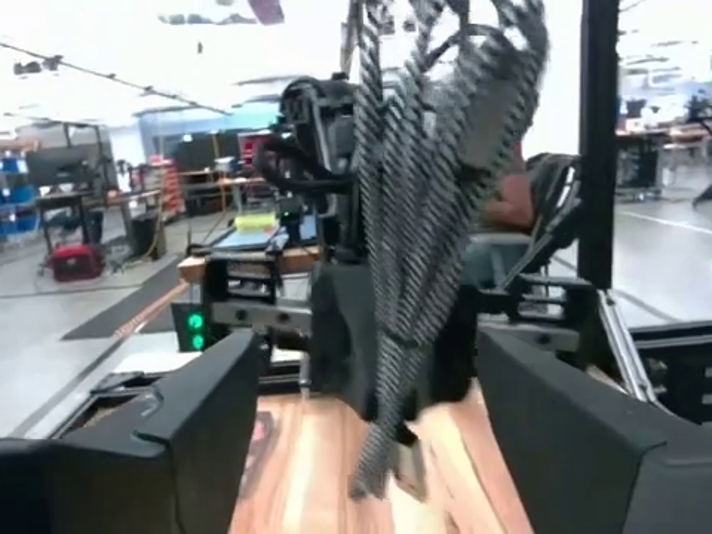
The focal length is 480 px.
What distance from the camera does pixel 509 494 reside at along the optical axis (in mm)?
461

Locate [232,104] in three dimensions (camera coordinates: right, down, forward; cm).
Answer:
(-132.8, -173.4, 508.5)

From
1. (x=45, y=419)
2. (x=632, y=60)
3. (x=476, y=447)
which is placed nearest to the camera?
(x=476, y=447)

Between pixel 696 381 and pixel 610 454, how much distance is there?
2.540 feet

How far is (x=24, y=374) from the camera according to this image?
279.1cm

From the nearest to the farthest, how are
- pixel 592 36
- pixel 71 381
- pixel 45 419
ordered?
pixel 592 36
pixel 45 419
pixel 71 381

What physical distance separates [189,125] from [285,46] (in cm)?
132.3

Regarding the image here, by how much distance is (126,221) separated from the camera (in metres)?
5.205

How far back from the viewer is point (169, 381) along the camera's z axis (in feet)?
0.252

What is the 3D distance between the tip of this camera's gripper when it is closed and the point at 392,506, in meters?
0.407

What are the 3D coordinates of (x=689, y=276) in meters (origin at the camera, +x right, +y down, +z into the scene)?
(2.285, 0.067, 3.356)

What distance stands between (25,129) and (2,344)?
9.363 feet

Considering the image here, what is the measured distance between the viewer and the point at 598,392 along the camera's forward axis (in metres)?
0.075

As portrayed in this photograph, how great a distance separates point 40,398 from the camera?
8.163ft

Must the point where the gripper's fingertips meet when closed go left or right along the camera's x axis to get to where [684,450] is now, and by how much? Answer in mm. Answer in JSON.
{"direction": "right", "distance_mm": 34}

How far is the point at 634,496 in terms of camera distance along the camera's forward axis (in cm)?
6.0

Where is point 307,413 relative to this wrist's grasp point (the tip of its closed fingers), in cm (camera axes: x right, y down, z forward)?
(-7.1, 17.4, 52.4)

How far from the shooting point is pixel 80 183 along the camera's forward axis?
5.027 metres

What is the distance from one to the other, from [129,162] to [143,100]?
0.681 meters

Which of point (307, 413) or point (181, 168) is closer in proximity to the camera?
point (307, 413)

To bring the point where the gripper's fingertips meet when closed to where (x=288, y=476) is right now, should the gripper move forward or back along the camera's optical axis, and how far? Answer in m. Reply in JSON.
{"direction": "forward", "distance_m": 0.400}

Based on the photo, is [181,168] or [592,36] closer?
[592,36]

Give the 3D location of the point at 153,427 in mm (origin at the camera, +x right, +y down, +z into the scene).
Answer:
(-27, 21, 62)

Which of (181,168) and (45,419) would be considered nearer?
(45,419)

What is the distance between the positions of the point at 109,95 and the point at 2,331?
2727mm

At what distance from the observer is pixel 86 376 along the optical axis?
2698 millimetres

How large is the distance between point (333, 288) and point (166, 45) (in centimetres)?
553.3
